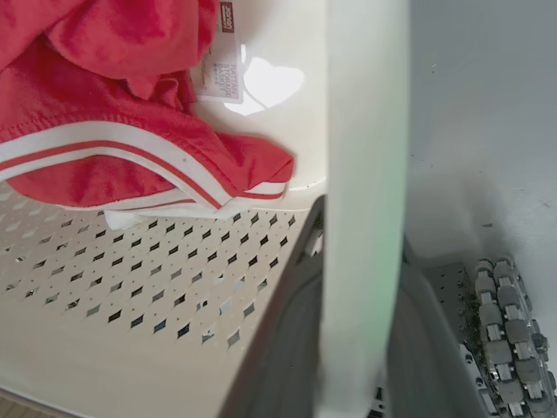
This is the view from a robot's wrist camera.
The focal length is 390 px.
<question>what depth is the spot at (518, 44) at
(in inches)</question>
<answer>14.4 inches</answer>
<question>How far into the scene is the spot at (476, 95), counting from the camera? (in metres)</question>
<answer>0.400 metres</answer>
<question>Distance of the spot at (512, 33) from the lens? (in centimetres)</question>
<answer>36.4 centimetres</answer>
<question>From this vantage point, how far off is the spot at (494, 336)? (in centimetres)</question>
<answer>33.6 centimetres</answer>
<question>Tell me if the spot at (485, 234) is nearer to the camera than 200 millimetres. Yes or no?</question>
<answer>no</answer>
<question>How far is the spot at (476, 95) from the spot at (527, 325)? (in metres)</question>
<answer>0.240 metres</answer>
